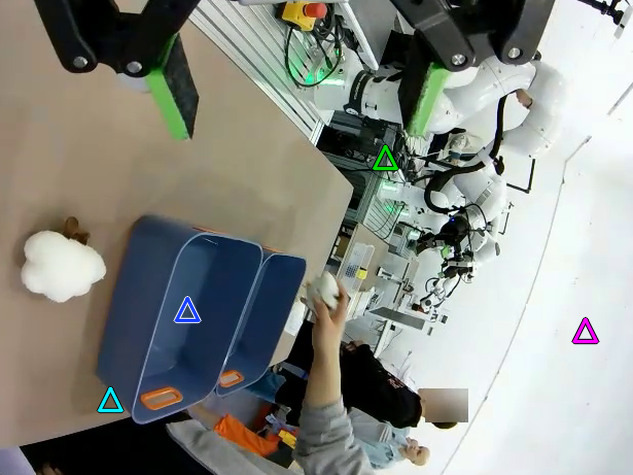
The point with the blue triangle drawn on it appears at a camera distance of 58.8 cm.
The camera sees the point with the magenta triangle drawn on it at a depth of 311.1 cm.
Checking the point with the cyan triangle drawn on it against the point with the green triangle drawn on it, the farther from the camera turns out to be the point with the green triangle drawn on it.
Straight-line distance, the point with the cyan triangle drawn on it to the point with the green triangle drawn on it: 186.0 cm.
